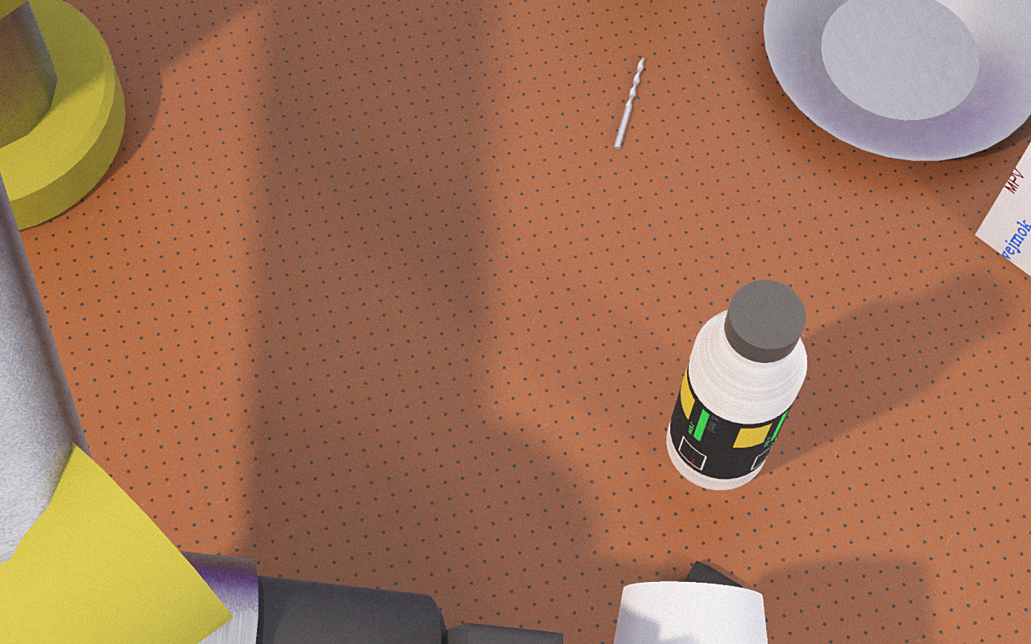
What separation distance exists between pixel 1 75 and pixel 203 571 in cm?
29.6

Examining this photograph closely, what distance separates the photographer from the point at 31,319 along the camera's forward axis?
0.52 metres

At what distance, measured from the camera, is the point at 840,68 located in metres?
0.83

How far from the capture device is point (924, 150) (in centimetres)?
79.4

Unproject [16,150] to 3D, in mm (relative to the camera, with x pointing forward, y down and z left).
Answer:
(757, -82, 238)

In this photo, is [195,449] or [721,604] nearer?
[721,604]

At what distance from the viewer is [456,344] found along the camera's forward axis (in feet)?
2.49

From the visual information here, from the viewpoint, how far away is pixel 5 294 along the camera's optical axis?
0.51m

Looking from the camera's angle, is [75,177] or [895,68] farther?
[895,68]

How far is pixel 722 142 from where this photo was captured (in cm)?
81.2

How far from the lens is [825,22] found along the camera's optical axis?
84.1 cm

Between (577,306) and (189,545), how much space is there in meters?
0.21

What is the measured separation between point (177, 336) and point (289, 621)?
0.838 ft

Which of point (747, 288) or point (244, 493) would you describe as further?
point (244, 493)

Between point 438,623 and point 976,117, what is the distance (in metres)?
0.42

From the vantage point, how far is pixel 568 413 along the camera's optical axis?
0.74m

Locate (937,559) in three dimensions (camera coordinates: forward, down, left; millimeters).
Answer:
(719, 108, -191)
